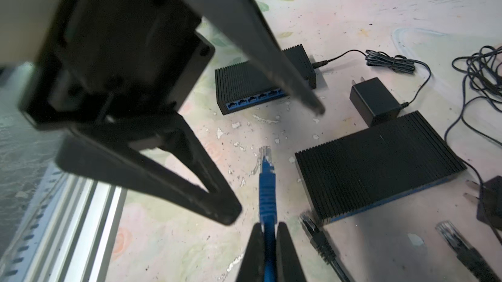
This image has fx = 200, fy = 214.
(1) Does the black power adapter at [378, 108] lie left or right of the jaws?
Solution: Right.
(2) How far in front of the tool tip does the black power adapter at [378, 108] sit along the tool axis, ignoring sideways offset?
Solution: 150 millimetres.
